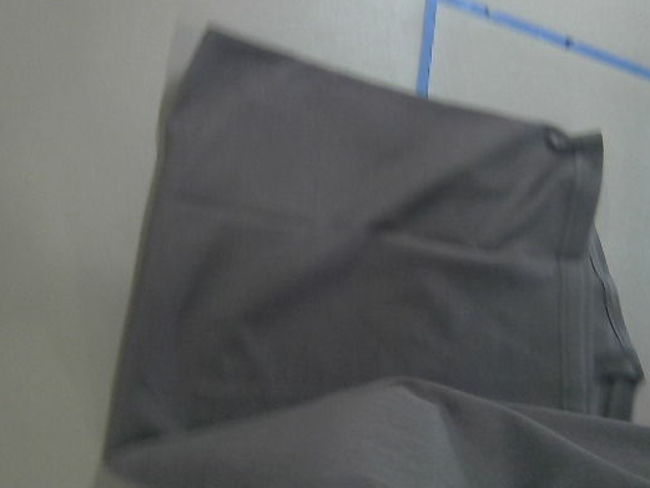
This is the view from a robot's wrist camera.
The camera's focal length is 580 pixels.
- Quick one: the point at (618, 0) or the point at (280, 290), which is farther out from the camera?
= point at (618, 0)
- How far is the point at (120, 323) located from the point at (593, 69)? Use metres. No need to be exact. Leave out the unit.
= 0.42
- What distance separates the point at (318, 395) from the camera? Use metres. No need to be exact. Leave out the unit.
= 0.36
- How much is the distance from the point at (618, 0) to the point at (200, 155)? Use metres. No need to be exact. Leave out the unit.
= 0.40
- Along the viewing direction, how far away is the point at (593, 69)? Use metres. No need to be exact. Leave out the unit.
= 0.48
